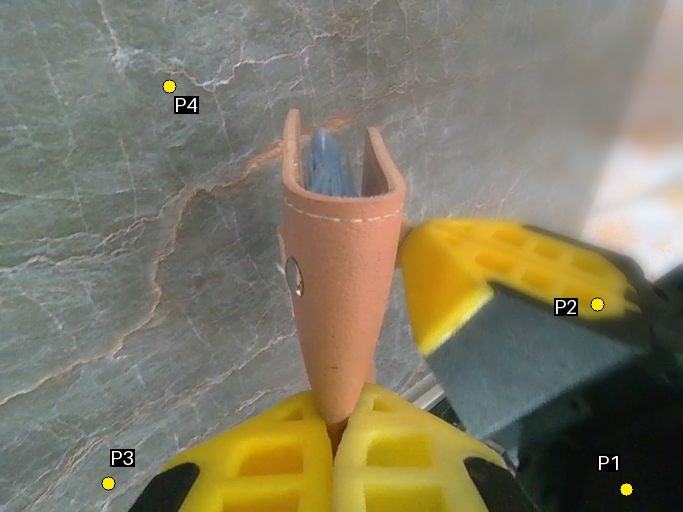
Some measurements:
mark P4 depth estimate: 11.7cm
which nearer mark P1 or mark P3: mark P1
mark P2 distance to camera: 11.2cm
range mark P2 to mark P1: 4.5cm
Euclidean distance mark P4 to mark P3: 13.8cm
